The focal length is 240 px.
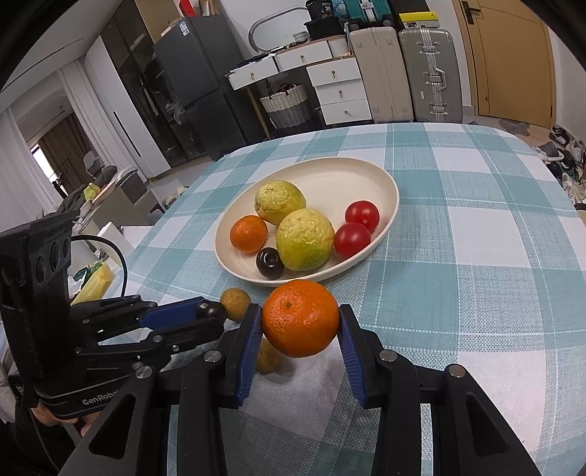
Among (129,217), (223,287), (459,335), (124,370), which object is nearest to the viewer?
(124,370)

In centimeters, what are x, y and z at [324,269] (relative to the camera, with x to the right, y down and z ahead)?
(2.6, 2.6, 19.2)

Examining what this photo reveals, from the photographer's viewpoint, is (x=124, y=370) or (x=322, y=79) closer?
(x=124, y=370)

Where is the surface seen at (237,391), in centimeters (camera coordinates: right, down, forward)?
(-1.8, 4.9, 6.2)

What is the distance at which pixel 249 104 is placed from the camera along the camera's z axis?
5.971 ft

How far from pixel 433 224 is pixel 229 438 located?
0.805 feet

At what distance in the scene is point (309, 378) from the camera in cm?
13.6

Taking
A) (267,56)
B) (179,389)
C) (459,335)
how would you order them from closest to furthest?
(179,389) < (459,335) < (267,56)

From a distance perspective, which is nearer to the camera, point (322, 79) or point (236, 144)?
point (322, 79)

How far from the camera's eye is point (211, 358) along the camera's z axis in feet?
0.238

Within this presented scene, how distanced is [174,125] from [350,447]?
9.284 ft

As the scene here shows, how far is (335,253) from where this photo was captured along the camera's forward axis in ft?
0.651

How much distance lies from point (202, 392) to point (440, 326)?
146 mm

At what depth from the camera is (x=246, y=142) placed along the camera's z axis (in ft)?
6.413

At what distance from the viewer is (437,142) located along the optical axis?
0.296m

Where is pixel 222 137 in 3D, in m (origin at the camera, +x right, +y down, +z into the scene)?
(-0.662, -0.953, 1.991)

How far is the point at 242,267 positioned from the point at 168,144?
288.9cm

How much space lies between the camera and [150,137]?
235.4 cm

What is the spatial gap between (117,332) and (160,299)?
0.113 m

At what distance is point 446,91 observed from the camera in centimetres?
102.1

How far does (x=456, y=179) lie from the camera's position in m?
0.224

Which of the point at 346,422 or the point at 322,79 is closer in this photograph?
the point at 346,422

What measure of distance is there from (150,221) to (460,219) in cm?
184.7
